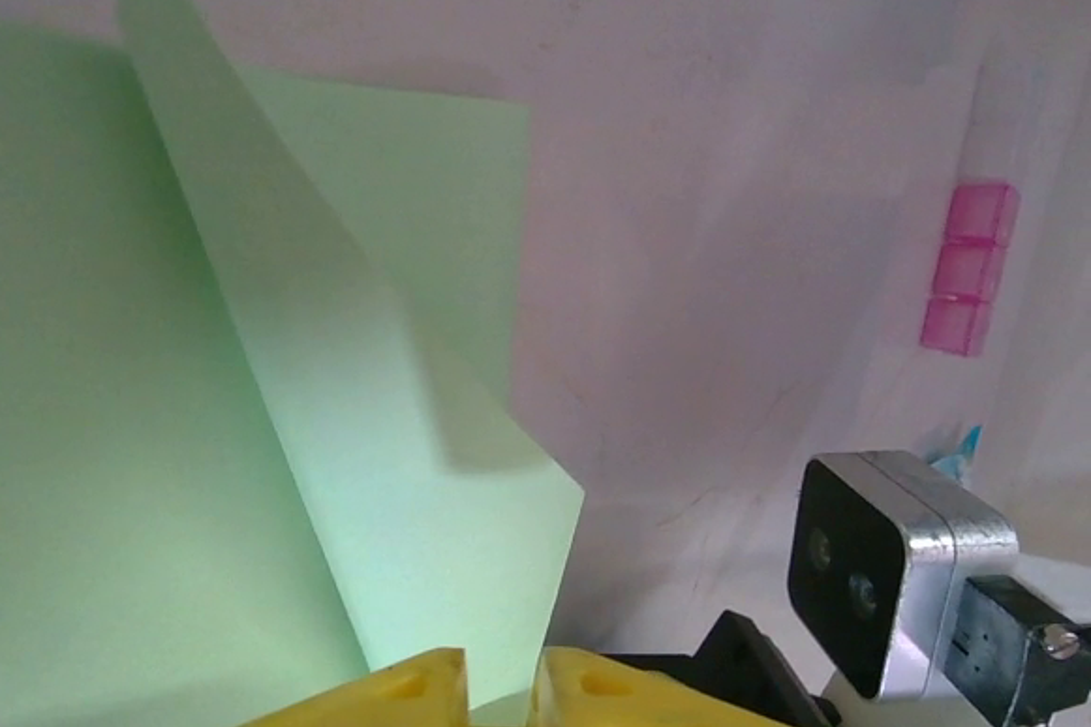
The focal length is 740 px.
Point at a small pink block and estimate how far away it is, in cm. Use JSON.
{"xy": [984, 205], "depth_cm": 36.5}
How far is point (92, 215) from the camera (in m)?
0.10
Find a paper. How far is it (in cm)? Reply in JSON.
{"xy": [141, 416], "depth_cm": 10.8}
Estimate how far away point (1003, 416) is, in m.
0.59
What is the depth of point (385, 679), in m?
0.08
